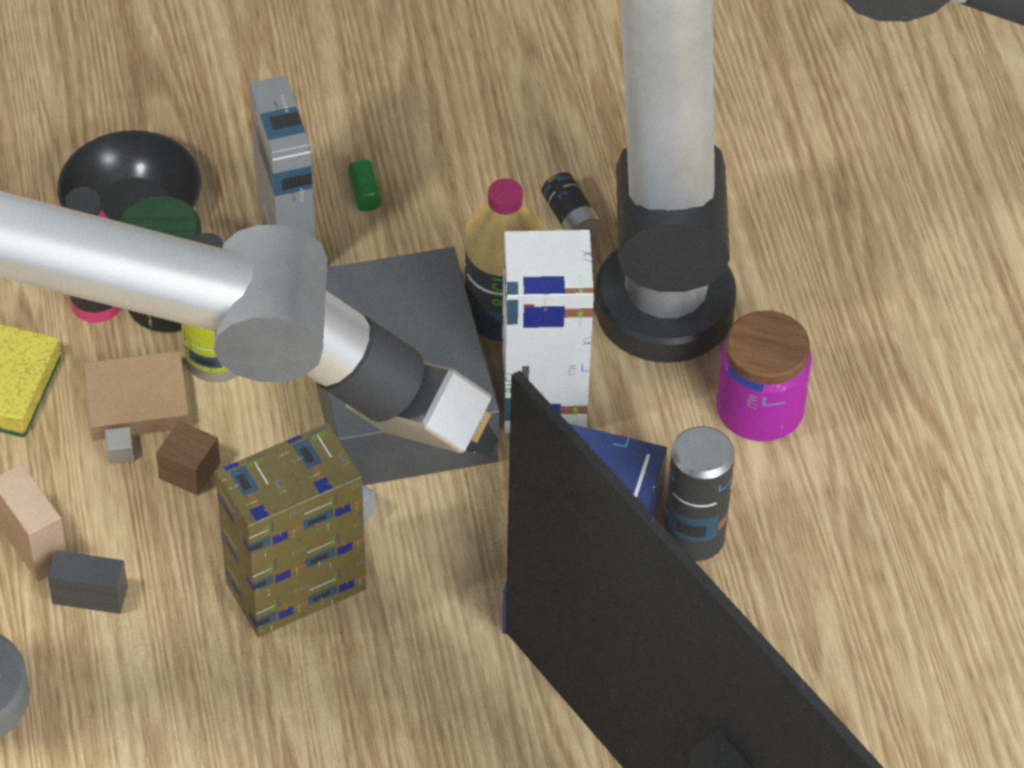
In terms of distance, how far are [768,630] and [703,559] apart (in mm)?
86

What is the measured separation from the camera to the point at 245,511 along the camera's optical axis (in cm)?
269.6

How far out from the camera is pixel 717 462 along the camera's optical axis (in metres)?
2.774

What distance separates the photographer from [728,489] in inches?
110.43

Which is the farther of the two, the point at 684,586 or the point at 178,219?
the point at 178,219

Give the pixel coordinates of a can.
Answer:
[700,490]

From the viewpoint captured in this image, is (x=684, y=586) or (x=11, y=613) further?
(x=11, y=613)

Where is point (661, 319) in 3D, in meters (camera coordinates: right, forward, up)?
(0.133, 2.985, 0.057)

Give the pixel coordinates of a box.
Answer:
(292, 529)

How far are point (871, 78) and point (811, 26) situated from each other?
0.085 meters

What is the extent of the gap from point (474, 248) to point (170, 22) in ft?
1.629

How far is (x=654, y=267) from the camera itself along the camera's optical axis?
9.523 feet

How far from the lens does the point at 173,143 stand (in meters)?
3.098

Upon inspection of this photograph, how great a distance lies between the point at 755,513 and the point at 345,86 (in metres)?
0.610

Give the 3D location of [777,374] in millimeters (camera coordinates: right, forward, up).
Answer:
(227, 2872, 8)

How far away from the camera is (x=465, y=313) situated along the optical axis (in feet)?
9.628

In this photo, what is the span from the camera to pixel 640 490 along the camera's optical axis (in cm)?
283.8

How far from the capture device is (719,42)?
3228mm

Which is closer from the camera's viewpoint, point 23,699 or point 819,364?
point 23,699
